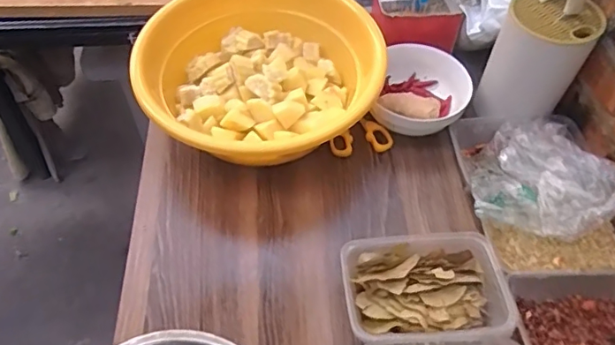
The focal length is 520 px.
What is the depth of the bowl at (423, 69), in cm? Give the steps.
Edges: (372, 105), (468, 105)
Actual size ≈ 14.1 cm
Size in pixels = 468 − 372 = 96 px
Depth = focal length × actual size / size in pixels = 520 × 14.1 / 96 = 76.4 cm
